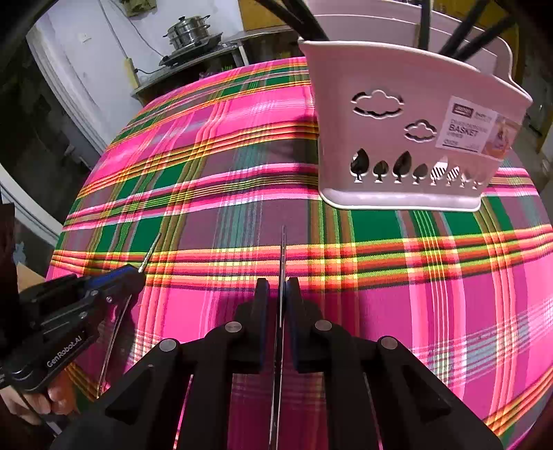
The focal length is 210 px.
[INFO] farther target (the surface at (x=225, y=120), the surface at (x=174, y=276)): The surface at (x=225, y=120)
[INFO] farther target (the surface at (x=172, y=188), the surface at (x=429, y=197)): The surface at (x=172, y=188)
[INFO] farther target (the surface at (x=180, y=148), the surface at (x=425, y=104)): The surface at (x=180, y=148)
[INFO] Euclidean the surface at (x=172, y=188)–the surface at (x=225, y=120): 118 mm
